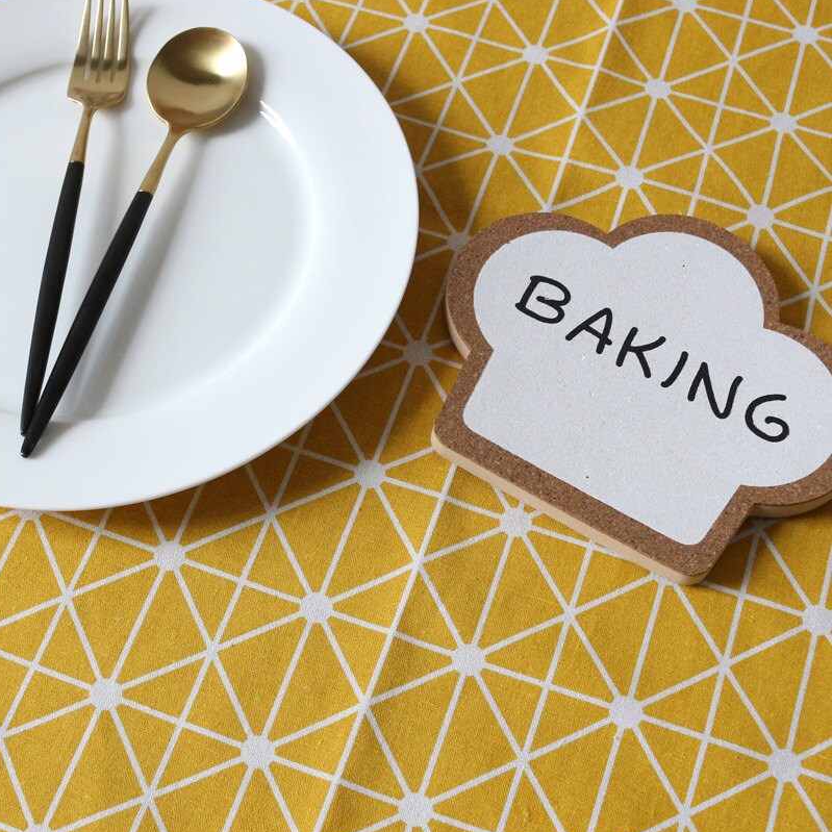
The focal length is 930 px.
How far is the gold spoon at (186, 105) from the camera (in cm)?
60.5
